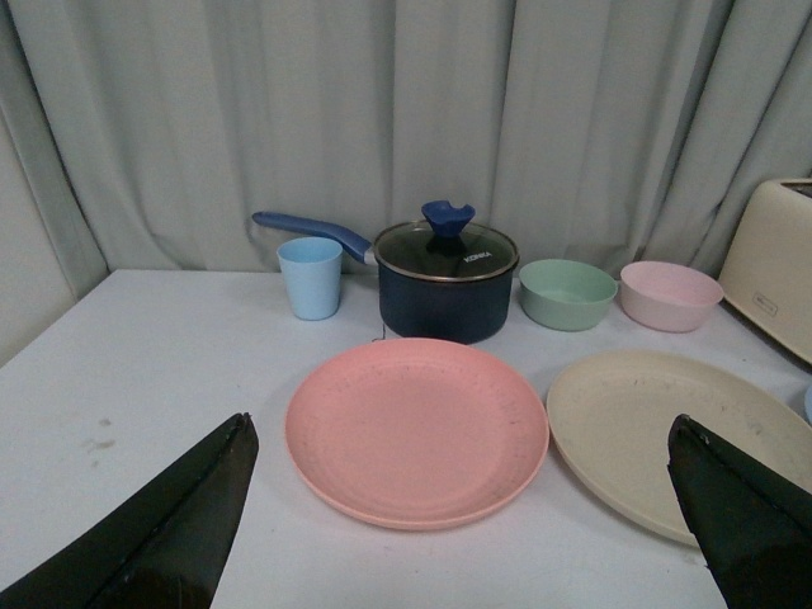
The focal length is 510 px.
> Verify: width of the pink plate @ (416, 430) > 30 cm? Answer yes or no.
no
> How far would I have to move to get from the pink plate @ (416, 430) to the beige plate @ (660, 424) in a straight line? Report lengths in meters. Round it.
They're about 0.22 m apart.
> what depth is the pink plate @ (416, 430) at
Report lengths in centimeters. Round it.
Close to 46 cm.
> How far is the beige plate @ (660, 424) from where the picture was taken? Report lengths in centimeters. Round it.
The beige plate @ (660, 424) sits about 46 cm away.
